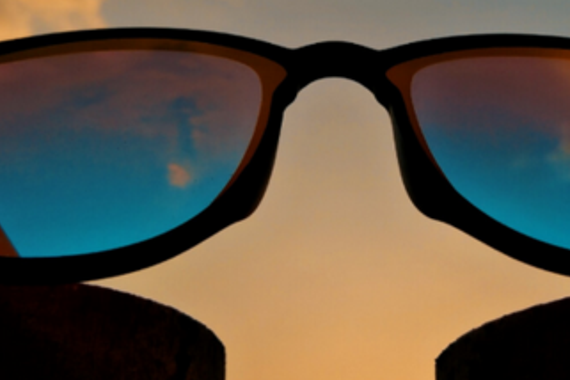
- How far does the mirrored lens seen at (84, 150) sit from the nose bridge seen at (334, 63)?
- 4.5 cm
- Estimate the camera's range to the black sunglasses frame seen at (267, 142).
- 16.5 cm
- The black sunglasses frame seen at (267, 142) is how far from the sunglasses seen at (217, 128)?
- 1.0 cm
